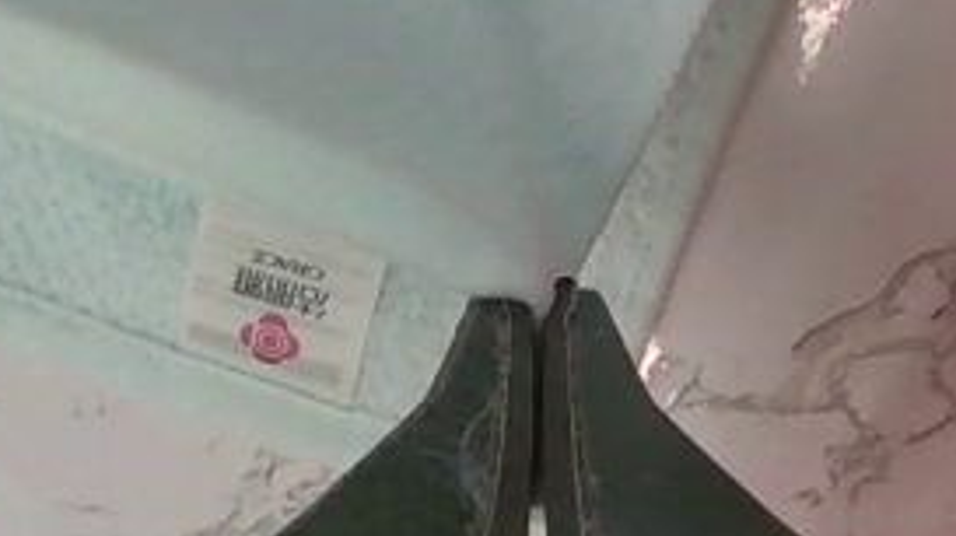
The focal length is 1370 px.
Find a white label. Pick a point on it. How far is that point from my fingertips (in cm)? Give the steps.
Where the fingertips would meet: pixel (543, 318), depth ≈ 14.9 cm
White label: pixel (281, 296), depth ≈ 22.2 cm
Ahead = object depth - fingertip depth = 22.2 - 14.9 = 7.3 cm
Right of the fingertips ≈ -4.3 cm
Down from the fingertips ≈ 0.7 cm
Total distance = √(ahead² + right² + down²) = √(7.3² + (-4.3)² + 0.7²) = 8.5 cm
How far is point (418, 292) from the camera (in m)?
0.22
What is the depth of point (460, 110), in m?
0.20
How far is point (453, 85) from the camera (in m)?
0.20
